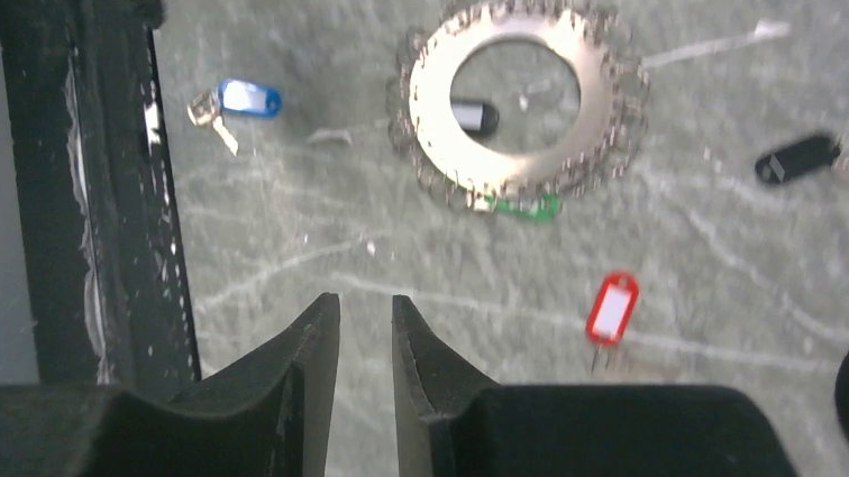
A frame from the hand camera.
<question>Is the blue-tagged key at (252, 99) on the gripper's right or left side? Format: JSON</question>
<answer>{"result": "left"}</answer>
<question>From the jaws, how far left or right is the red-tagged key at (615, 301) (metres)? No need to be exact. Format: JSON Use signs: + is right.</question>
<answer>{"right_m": 0.15}</answer>
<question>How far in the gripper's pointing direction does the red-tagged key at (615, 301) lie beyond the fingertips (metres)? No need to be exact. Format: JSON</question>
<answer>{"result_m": 0.09}</answer>
